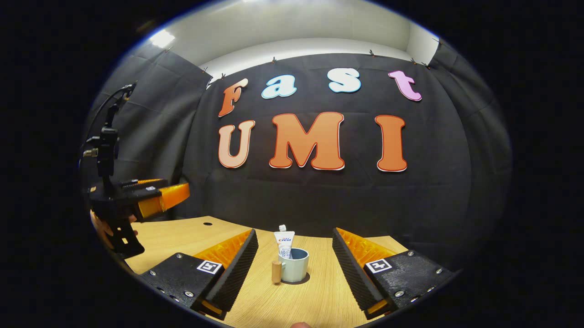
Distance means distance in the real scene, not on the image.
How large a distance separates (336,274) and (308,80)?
97.6 cm

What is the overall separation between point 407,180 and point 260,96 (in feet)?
3.121

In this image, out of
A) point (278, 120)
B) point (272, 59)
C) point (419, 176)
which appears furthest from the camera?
point (272, 59)

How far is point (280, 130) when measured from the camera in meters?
0.698

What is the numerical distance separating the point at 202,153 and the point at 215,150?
0.387 feet

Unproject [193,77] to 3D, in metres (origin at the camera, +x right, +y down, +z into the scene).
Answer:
(-0.846, -0.865, 0.764)

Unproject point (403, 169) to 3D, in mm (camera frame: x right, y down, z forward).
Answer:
(483, 8, 516)

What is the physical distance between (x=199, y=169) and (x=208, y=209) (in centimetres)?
31.3

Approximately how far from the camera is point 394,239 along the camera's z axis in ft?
1.676

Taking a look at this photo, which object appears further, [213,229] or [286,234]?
[213,229]

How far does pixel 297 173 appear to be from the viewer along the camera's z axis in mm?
667

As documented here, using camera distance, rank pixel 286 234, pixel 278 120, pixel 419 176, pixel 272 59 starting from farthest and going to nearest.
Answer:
1. pixel 272 59
2. pixel 278 120
3. pixel 419 176
4. pixel 286 234

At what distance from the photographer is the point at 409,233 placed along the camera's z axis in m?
0.482

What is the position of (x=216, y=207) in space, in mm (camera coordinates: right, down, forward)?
(-498, 288, 819)

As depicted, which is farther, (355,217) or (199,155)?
(199,155)

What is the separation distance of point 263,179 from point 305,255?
1.620ft

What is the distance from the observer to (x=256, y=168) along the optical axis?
74.2cm

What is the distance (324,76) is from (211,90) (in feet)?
3.142

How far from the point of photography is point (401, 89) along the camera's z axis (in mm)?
509

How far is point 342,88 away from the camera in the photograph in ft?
2.035

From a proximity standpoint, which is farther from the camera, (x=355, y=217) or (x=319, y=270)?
(x=355, y=217)

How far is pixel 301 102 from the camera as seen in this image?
2.239 feet

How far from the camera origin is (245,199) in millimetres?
754
